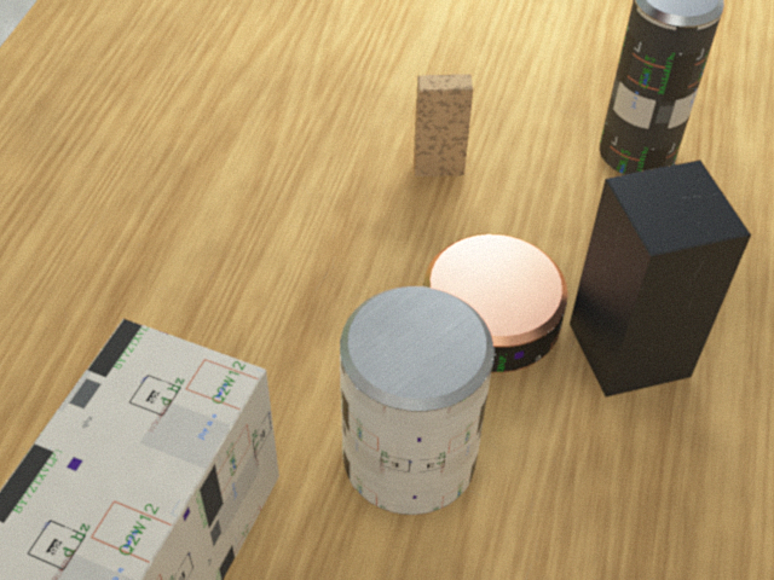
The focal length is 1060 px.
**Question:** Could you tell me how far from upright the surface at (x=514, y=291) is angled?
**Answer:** 90 degrees

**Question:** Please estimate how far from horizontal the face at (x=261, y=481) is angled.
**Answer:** 90 degrees

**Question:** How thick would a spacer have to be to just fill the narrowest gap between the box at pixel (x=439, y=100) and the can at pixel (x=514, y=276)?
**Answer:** 82 millimeters

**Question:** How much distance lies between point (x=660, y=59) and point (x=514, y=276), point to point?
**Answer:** 162 millimeters

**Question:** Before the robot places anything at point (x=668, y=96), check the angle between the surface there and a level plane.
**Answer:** 90 degrees

